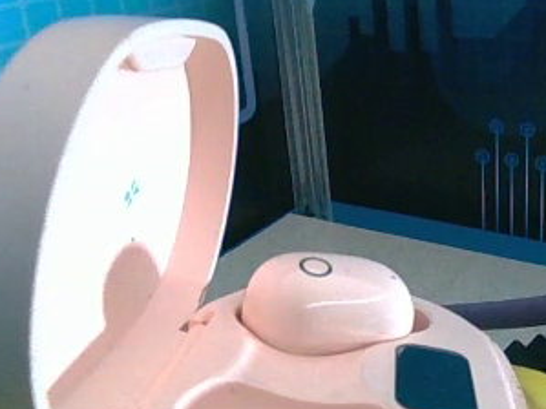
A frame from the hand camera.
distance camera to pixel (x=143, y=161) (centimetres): 8.2
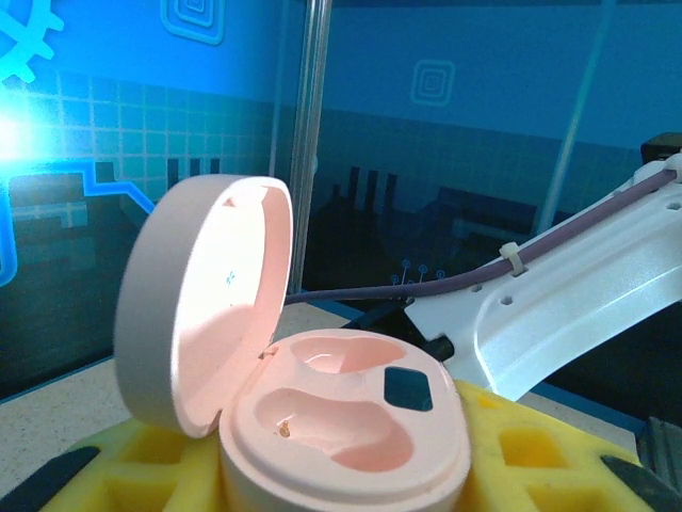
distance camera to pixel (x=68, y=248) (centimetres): 55.8
